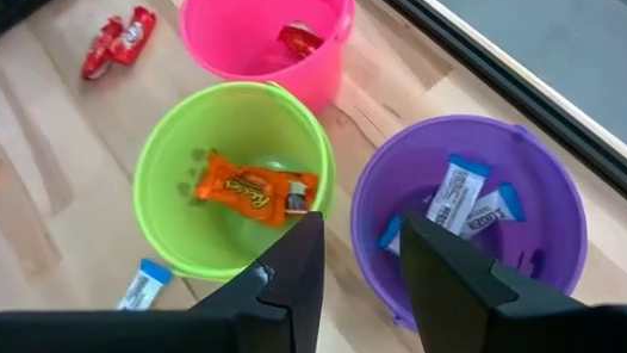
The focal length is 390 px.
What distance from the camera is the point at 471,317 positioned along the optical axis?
0.217 ft

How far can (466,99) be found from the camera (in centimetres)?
38.9

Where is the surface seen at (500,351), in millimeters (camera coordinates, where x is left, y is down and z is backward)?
(-28, 26, -57)

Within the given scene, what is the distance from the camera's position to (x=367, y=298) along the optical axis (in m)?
0.351

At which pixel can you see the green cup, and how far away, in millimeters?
[169,216], 314 millimeters

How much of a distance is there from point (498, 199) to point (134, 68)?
0.432 m

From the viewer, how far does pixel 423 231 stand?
0.090m

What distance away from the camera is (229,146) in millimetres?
371

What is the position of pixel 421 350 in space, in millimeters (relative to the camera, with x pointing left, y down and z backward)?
(-93, 148, -330)

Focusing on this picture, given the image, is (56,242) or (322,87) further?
(56,242)

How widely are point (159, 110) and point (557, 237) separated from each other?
16.22 inches

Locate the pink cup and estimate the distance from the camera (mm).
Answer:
[267, 25], 423 mm

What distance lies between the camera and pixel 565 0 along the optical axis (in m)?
1.320

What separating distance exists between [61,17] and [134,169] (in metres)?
0.265

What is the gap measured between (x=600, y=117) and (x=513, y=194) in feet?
3.852

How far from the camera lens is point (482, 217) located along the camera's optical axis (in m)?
0.314

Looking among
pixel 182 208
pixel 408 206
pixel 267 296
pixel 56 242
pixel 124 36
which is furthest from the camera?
pixel 124 36

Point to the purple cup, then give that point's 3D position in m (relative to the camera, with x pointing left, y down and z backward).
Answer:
(473, 209), at (-0.133, 0.027, -0.316)

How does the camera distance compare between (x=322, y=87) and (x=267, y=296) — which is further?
(x=322, y=87)

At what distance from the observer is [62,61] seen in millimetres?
501
